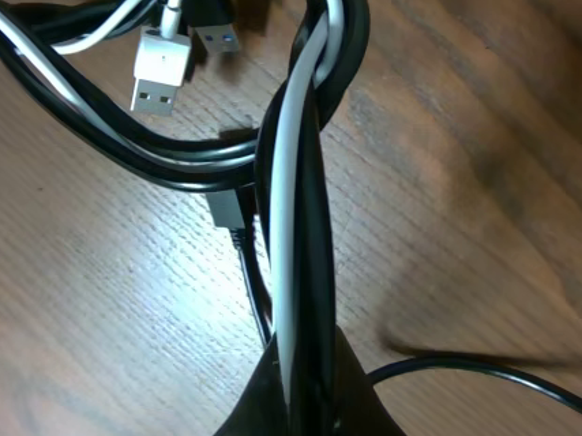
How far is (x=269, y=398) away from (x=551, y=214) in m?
0.114

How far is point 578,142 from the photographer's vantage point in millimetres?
128

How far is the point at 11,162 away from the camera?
0.641 feet

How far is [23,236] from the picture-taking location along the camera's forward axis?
20.6 cm

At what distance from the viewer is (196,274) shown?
0.184 metres

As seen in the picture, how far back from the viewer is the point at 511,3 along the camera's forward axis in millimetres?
123

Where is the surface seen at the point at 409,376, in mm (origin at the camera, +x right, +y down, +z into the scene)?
(45, 61, 168)

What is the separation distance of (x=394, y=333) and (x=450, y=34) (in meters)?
0.104

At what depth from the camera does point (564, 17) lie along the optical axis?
0.120 metres

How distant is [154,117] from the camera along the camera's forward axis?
168 millimetres

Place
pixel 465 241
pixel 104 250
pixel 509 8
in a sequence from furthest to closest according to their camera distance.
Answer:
pixel 104 250, pixel 465 241, pixel 509 8

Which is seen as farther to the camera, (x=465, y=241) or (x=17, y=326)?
(x=17, y=326)

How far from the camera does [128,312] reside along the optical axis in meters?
0.201

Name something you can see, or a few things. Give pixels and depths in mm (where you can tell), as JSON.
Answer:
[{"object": "white USB plug", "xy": [158, 75], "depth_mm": 126}, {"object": "loose black cord", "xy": [540, 384]}]

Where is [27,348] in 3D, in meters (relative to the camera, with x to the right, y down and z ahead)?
(-0.135, 0.067, 0.229)

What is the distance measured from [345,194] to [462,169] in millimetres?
39

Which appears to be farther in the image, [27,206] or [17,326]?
[17,326]

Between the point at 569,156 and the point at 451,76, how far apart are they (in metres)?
0.042
